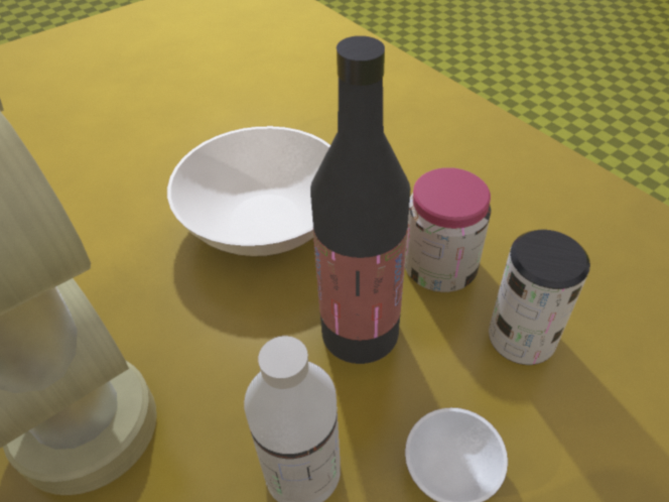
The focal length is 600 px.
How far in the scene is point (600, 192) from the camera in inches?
28.16

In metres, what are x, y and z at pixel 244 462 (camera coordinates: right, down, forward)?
(-0.075, 0.176, 0.507)

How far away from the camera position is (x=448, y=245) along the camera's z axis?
561 millimetres

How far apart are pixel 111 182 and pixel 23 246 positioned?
1.712 ft

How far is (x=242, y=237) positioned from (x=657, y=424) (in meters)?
0.45

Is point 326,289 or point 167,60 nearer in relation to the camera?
point 326,289

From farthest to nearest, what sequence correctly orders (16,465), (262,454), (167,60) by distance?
(167,60)
(16,465)
(262,454)

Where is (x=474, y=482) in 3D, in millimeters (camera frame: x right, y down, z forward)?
(113, 188, 482)

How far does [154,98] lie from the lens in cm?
87.1

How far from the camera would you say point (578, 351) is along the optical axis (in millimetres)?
565

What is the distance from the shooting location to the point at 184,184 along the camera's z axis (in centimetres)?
67.8

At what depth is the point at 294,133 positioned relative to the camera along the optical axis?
2.338 feet

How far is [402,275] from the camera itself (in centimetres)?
50.7

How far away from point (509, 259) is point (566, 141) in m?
1.45

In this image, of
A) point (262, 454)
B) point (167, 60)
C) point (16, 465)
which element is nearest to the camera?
point (262, 454)

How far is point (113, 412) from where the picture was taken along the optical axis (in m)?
0.50

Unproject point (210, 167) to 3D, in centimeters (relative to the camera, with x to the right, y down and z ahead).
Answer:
(-14.3, -9.6, 70.8)

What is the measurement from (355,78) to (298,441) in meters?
0.23

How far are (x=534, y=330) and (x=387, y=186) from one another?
0.654 feet

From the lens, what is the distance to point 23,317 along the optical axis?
31.5 cm

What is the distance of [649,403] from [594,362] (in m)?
0.06

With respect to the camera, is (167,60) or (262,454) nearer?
(262,454)
